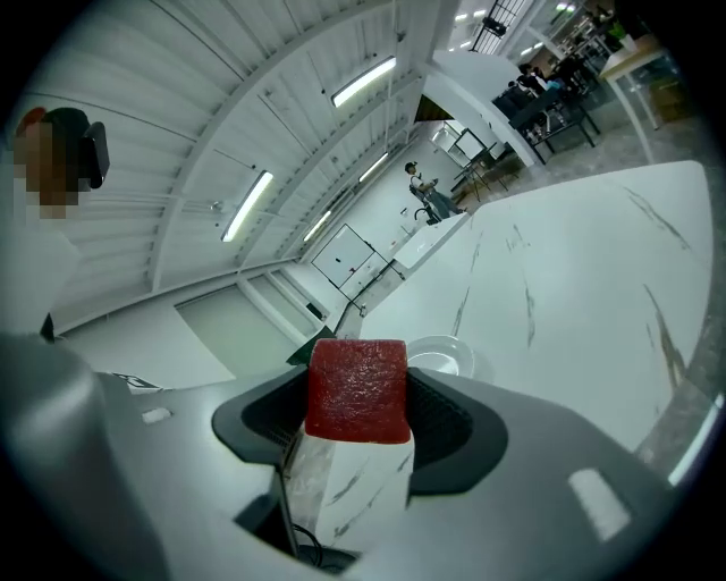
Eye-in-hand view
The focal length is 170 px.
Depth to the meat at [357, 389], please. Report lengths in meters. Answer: 0.09 metres
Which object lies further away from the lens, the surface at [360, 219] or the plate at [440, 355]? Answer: the surface at [360, 219]
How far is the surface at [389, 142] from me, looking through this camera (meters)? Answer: 4.00 metres
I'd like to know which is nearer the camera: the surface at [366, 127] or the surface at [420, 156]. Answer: the surface at [366, 127]
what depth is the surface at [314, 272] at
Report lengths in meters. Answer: 5.33 metres
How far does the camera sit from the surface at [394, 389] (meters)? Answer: 0.09 metres
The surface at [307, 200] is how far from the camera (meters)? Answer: 3.98 metres
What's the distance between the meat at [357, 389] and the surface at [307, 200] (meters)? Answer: 4.66 metres
